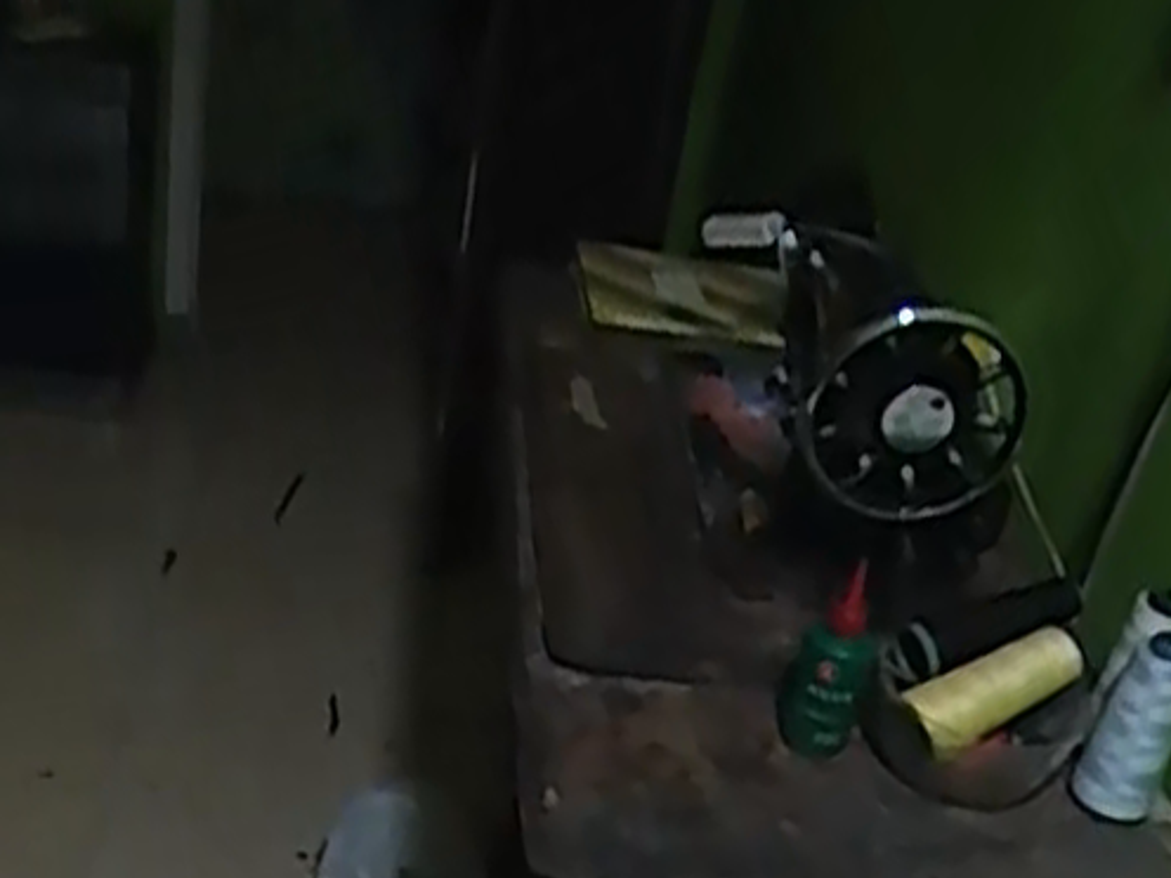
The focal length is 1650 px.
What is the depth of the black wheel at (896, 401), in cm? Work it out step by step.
Edges: (793, 413), (1026, 413)
Actual span ≈ 14.4 cm
Apparent span = 1026 − 793 = 233 px
Depth = focal length × actual span ÷ apparent span = 1650 × 14.4 ÷ 233 = 102.0 cm
